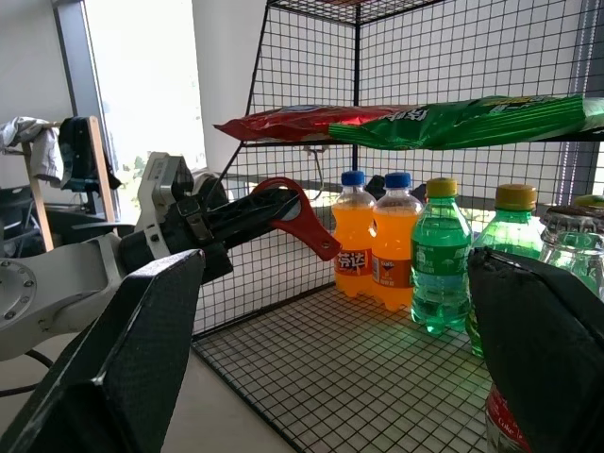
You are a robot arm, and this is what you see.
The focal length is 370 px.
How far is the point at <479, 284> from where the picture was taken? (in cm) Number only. 9.4
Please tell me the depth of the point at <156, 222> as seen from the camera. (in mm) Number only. 261
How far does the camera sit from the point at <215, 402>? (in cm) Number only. 30.8
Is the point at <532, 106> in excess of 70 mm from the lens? yes
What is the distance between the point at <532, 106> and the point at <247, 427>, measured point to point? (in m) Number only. 0.276
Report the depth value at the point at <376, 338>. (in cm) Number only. 38.3
